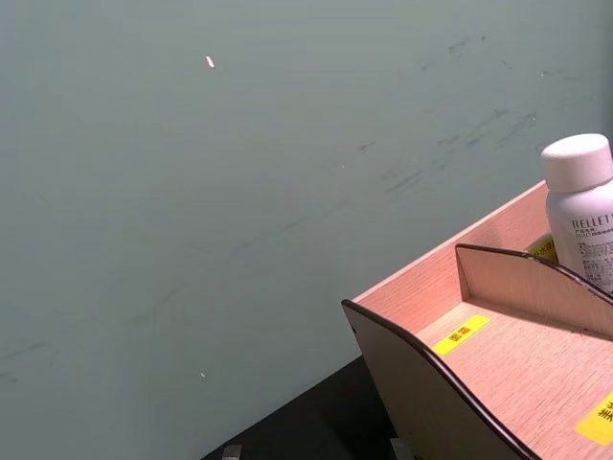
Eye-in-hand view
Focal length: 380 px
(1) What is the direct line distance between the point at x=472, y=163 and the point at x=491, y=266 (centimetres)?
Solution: 19.2 cm.
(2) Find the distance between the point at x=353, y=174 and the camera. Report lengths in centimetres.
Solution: 41.3 cm.
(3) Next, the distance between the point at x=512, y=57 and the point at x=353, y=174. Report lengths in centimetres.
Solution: 24.6 cm.
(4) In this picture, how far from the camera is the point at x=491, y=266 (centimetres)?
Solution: 30.8 cm.
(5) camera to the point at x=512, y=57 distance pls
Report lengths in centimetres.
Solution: 44.8 cm.
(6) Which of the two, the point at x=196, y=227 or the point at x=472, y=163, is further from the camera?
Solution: The point at x=472, y=163.
